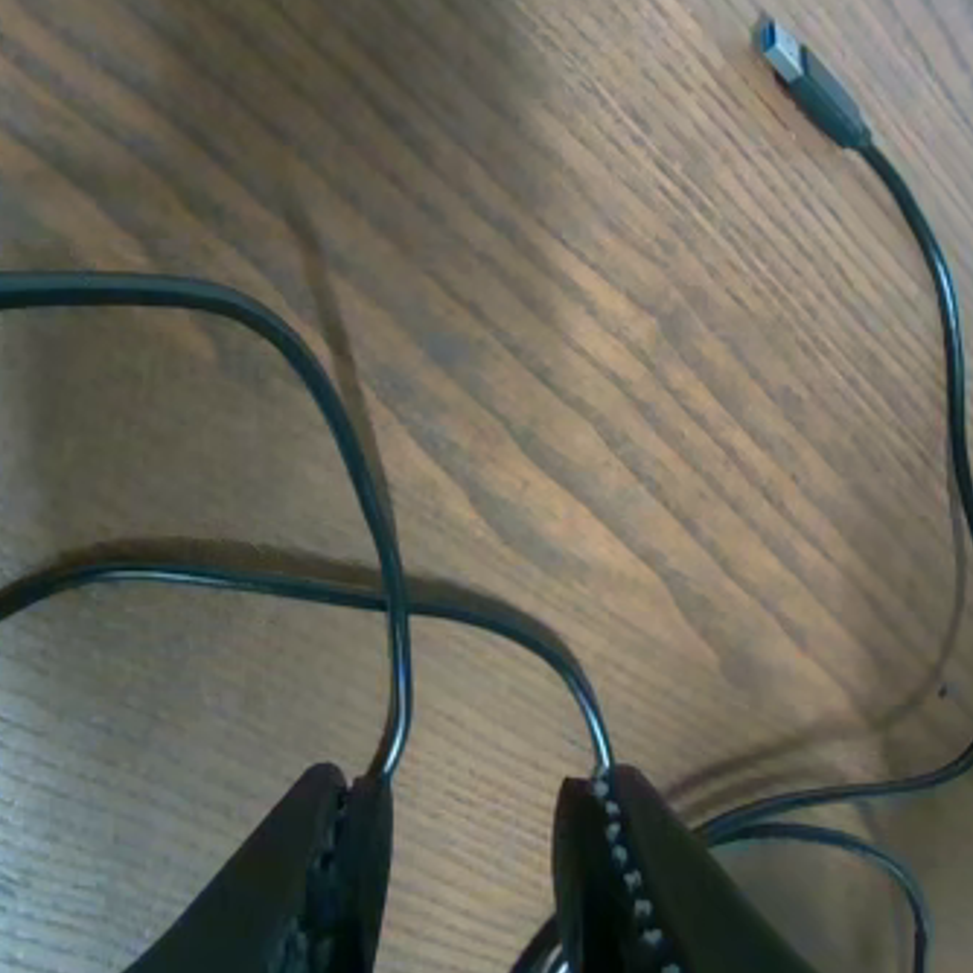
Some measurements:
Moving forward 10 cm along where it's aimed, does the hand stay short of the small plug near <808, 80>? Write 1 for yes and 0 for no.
1
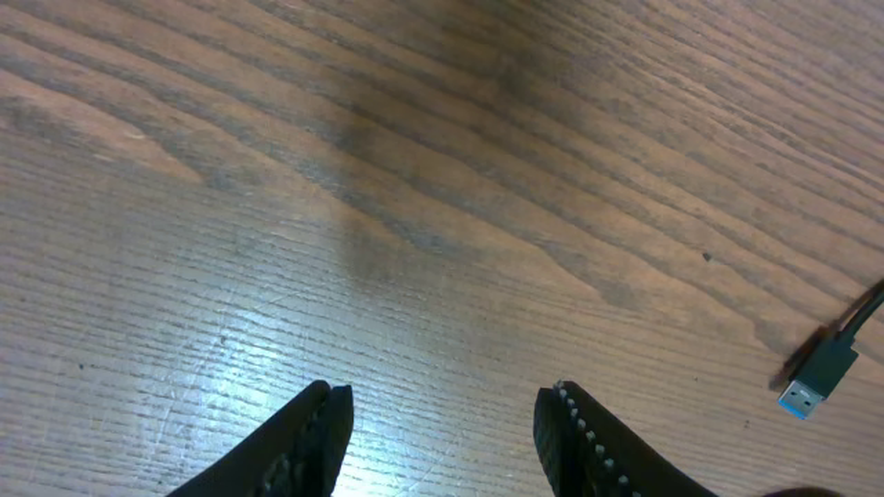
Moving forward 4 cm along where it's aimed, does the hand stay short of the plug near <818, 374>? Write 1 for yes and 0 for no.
1
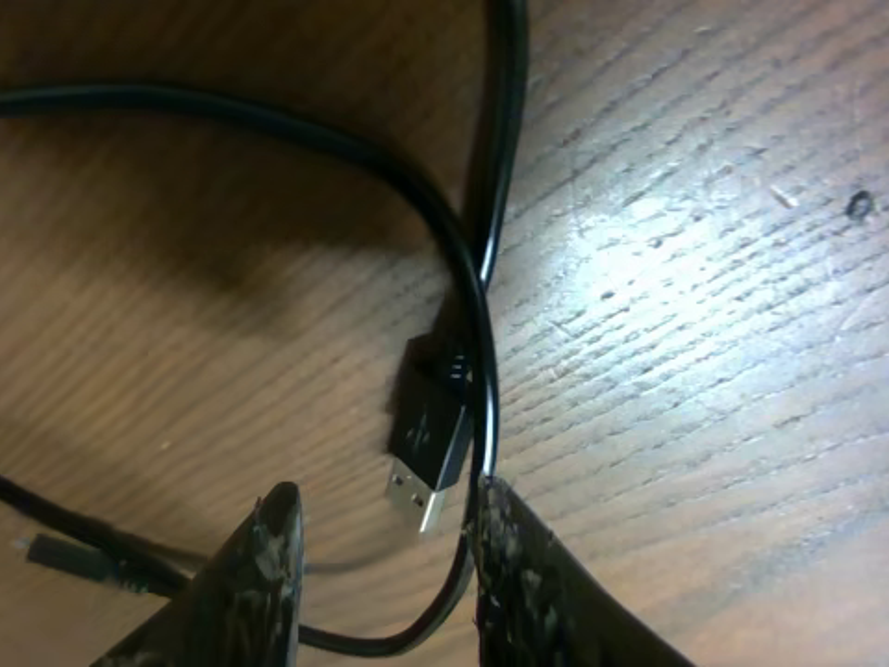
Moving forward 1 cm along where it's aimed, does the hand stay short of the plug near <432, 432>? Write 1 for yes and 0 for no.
1
